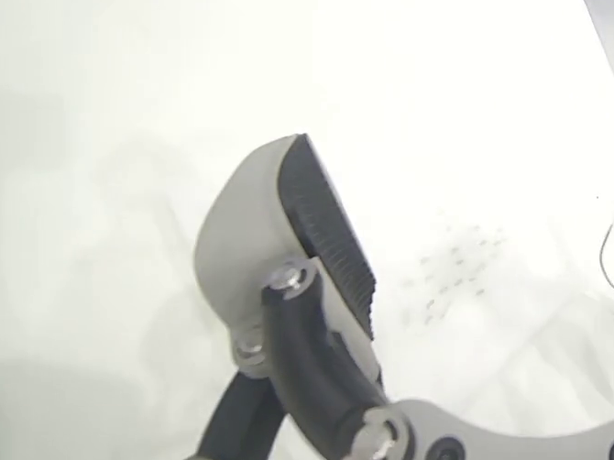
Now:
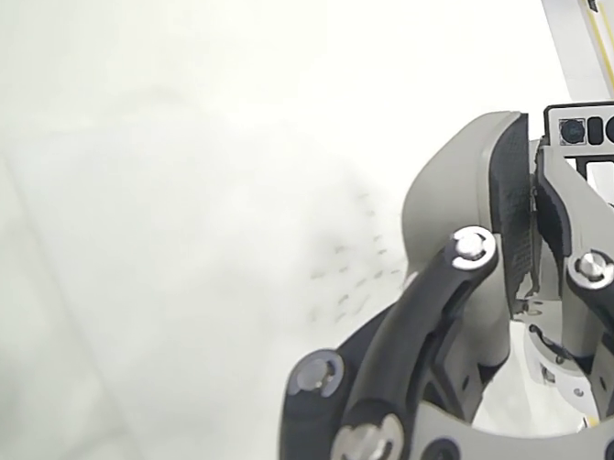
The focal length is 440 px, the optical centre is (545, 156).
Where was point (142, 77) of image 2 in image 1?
[261, 128]
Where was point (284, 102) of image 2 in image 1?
[370, 137]
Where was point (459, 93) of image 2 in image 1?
[518, 115]
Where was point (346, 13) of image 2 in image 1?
[415, 55]
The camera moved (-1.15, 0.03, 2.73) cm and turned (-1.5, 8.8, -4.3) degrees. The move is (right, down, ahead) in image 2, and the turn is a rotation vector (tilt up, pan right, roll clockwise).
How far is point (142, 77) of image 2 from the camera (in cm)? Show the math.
Same point in image 1: (261, 128)
Lens distortion: too large to triangulate
Estimated depth ≈ 20.5 cm
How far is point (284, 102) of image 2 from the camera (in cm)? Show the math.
Same point in image 1: (370, 137)
Lens distortion: small
With the camera's turn undone = (370, 137) rotated by (1.5, -8.8, 4.3) degrees = (288, 107)
Parallax in y = 107 - 102 = 5 px, too small to triangulate
Estimated depth ≈ 26.8 cm
